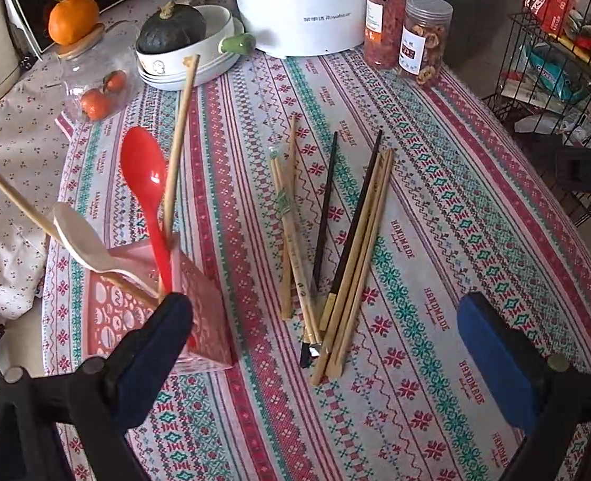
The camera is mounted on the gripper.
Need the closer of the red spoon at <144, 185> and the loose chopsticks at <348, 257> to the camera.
The red spoon.
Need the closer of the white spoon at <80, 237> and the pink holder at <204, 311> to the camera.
The white spoon.
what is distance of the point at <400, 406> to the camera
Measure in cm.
Around 21 centimeters.
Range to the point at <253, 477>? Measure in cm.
Around 20 centimeters.
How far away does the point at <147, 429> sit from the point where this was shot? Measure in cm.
Around 22 centimeters.
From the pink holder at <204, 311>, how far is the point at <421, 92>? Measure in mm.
Around 365 millimeters.
